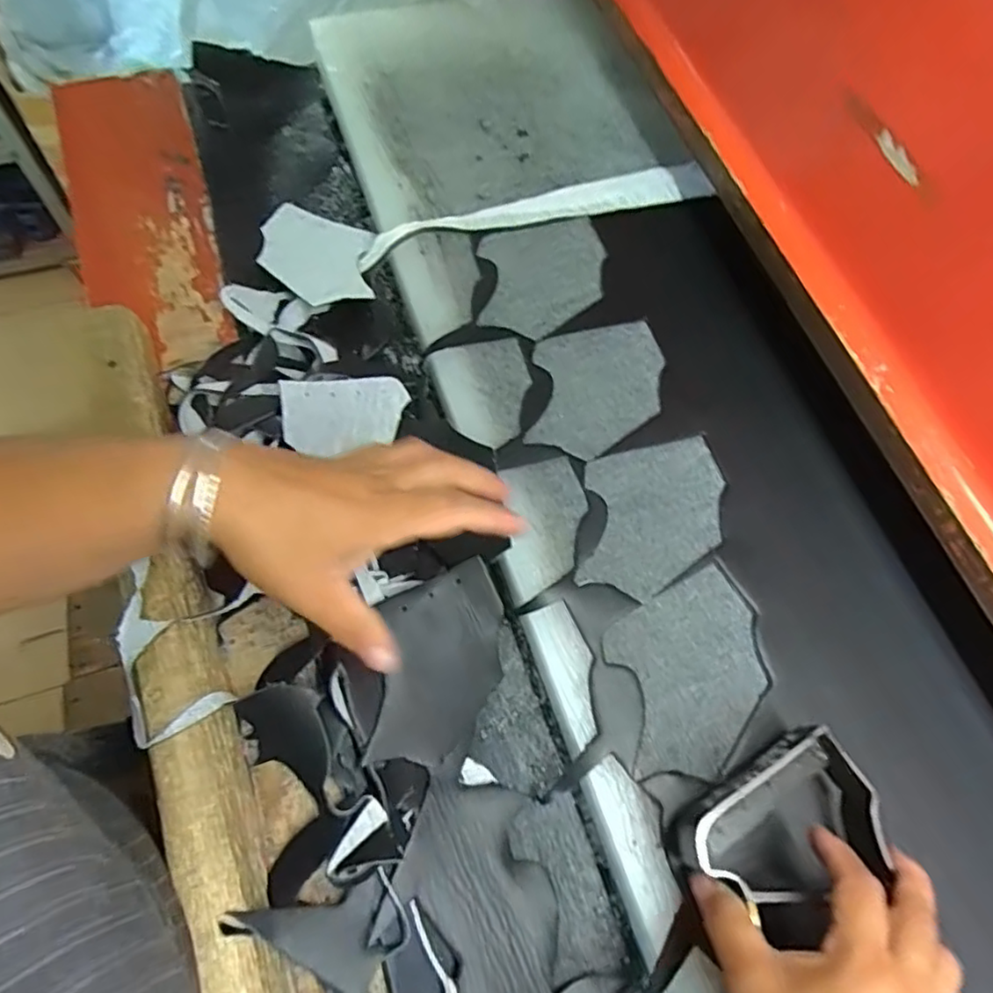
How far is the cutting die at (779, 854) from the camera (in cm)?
36.4
